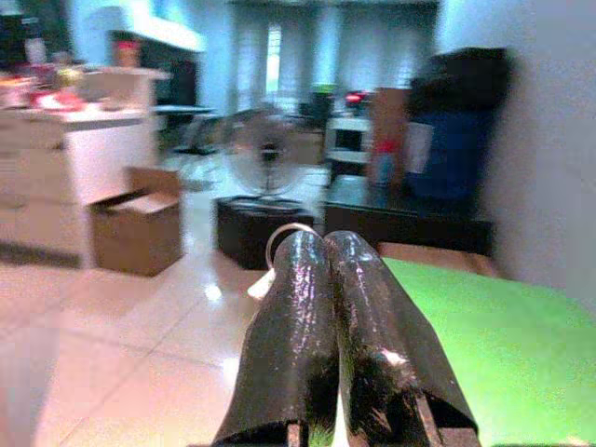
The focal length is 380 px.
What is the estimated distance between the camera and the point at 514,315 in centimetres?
62.5

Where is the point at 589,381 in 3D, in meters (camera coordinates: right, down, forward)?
(0.377, 0.204, 0.486)

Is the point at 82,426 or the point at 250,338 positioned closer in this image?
the point at 250,338

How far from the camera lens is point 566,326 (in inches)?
23.70

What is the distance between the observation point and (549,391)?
46.3 centimetres

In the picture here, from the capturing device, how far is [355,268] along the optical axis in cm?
7.6

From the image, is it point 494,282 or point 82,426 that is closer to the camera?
point 494,282

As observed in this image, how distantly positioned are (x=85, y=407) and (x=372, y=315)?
47.36 inches

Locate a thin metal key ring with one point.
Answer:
(282,233)

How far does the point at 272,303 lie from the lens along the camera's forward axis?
6.8 cm

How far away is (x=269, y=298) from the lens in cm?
7.1

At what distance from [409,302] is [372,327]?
1.2 centimetres

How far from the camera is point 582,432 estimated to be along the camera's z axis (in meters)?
0.409

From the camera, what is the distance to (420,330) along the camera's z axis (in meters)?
0.064

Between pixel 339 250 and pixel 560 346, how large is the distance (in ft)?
2.050

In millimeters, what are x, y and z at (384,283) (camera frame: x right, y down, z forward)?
(16, 11, 72)
